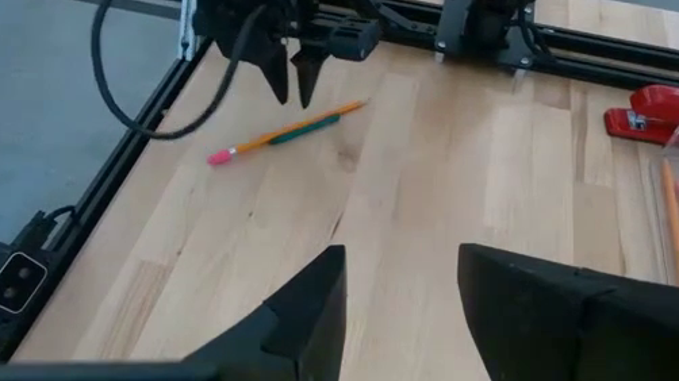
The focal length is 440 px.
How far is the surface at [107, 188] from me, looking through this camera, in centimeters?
46.7
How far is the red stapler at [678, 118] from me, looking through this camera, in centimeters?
46.7
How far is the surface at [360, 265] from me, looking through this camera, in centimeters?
42.2
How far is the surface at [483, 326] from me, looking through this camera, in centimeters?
9.1
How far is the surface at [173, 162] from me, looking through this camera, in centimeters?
48.8
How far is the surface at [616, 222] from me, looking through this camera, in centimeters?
44.5
